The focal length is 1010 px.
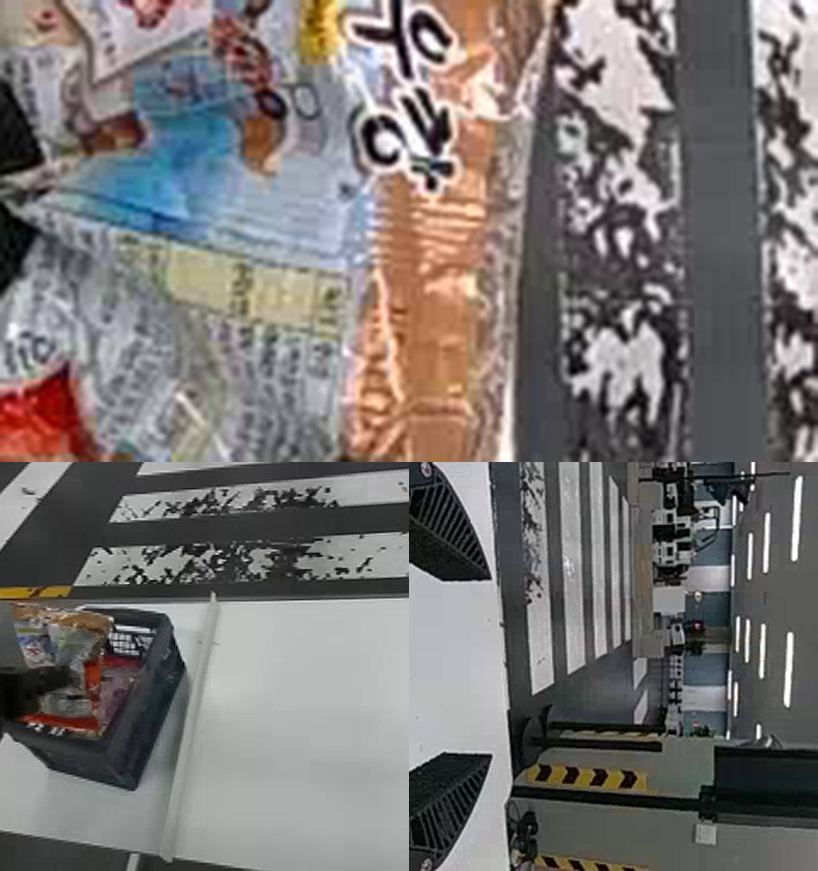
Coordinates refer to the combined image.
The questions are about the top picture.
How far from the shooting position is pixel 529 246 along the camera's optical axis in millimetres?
1796

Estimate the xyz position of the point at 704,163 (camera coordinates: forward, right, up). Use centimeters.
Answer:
(221.0, 63.3, 14.7)

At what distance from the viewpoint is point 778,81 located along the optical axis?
96.92 inches

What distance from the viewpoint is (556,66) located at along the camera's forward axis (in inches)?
74.22

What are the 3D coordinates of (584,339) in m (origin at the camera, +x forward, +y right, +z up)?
(1.887, 0.318, -0.199)

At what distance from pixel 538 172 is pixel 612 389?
44.3 centimetres

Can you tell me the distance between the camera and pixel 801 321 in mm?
2459

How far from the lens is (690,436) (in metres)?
2.103

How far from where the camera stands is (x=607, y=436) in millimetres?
1912

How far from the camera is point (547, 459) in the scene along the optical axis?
5.875ft

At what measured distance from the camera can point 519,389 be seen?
5.752 ft

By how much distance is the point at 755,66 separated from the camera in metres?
2.385

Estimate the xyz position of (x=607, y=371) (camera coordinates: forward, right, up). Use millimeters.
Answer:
(1924, 367, -263)
